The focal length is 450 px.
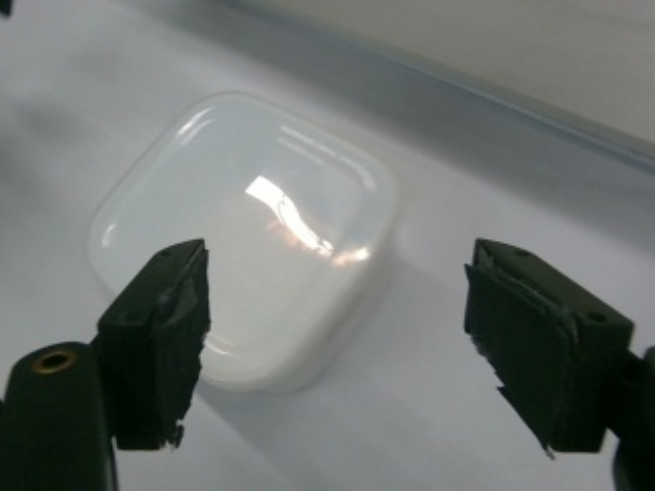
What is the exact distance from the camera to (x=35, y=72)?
0.36 meters

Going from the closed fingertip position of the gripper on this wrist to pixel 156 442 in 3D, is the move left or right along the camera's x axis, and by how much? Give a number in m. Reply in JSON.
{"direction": "left", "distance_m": 0.030}

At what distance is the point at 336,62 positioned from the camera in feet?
0.99

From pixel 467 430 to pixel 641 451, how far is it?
14.4 centimetres

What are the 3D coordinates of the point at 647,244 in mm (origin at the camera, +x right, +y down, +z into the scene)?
(148, 0, 214)

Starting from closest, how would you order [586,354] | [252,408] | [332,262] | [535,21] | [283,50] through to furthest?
[586,354] < [332,262] < [252,408] < [535,21] < [283,50]

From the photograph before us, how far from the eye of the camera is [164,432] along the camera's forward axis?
71 mm

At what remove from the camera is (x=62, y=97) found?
0.34 m

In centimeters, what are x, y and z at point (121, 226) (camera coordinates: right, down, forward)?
(-9.5, -0.9, 19.9)

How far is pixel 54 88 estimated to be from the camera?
35.0 centimetres

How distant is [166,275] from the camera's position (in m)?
0.08

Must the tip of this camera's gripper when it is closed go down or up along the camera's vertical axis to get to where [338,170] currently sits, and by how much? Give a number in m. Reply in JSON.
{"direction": "up", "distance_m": 0.037}

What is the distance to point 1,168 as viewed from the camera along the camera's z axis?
32.6 cm

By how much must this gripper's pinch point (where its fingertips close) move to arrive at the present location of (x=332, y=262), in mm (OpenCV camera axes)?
(0, 0, 56)

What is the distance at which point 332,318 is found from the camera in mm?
164

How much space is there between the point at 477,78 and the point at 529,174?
6.1 cm

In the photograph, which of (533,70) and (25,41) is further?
(25,41)

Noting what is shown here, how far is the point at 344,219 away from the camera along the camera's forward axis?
0.574 ft

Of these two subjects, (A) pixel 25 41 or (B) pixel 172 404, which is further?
(A) pixel 25 41

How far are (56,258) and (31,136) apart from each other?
0.396ft

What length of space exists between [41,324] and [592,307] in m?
0.29

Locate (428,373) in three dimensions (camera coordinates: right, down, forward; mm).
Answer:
(47, 60, 212)

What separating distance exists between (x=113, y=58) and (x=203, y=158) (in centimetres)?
21.6

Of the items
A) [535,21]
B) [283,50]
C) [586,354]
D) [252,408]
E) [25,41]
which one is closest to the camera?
[586,354]

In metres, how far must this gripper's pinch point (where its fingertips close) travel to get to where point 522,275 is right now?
0.04

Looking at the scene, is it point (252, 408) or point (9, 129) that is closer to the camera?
point (252, 408)

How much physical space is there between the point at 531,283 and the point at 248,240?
12.2cm
